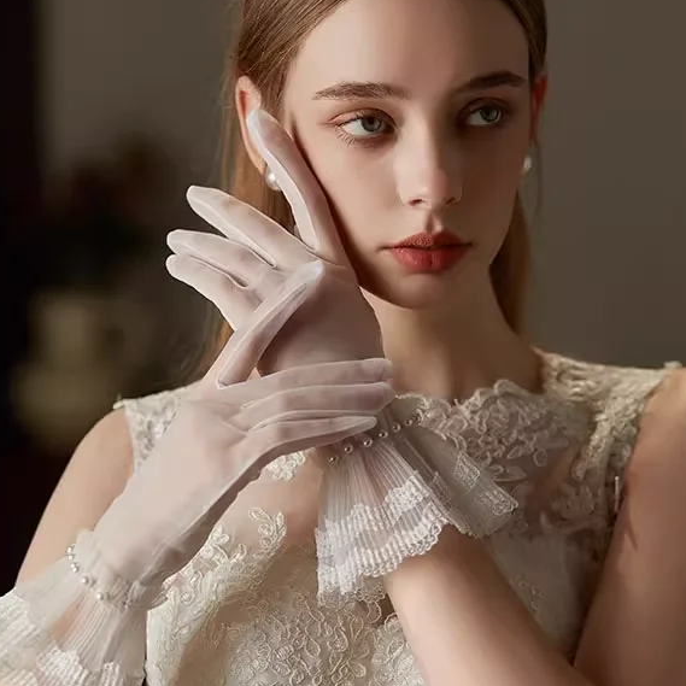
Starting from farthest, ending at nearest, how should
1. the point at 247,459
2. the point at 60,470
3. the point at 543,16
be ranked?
the point at 60,470 > the point at 543,16 > the point at 247,459

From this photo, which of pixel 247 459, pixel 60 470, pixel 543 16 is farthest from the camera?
pixel 60 470

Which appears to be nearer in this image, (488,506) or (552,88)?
(488,506)

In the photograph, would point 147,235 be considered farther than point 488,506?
Yes

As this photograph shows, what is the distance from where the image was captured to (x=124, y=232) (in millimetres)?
3038

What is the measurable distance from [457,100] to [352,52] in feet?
0.26

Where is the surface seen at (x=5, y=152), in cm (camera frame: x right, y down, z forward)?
(-62, -35, 312)

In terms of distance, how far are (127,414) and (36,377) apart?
62.8 inches

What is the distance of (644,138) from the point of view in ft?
10.4

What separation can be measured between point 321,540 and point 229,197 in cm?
25

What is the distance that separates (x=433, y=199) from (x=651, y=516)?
0.30m

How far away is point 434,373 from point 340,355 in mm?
219

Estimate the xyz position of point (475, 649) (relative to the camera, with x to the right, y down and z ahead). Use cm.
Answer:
(9, 20, 110)

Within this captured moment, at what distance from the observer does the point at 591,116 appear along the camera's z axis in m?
3.17

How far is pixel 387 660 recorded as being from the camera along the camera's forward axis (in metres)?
1.25

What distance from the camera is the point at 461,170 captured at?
116 cm

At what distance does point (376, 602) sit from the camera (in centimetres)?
125

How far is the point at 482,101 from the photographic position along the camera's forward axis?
1.18 m

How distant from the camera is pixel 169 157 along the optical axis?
3.15m

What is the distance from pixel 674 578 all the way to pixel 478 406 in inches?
8.1

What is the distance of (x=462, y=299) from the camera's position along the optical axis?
1.32m

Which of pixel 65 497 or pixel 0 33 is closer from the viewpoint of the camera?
pixel 65 497

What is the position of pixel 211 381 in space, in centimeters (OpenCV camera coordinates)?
(-9, 3, 114)
